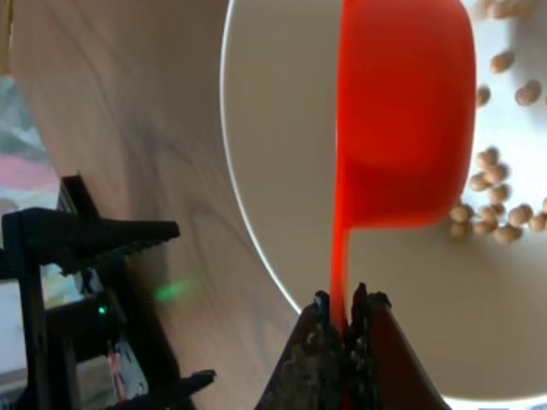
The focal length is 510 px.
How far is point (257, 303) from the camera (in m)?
0.376
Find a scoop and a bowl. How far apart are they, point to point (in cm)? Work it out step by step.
Scoop: pixel (406, 38), depth: about 9.9 cm
Bowl: pixel (533, 316), depth: about 14.9 cm
Difference across the image: about 8.4 cm
Depth difference = 14.9 - 9.9 = 5.0 cm
Total distance = sqrt(difference across the image^2 + depth difference^2) = sqrt(8.4^2 + 5.0^2) = 9.8 cm
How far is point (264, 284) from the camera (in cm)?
36.7
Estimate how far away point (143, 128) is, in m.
0.488
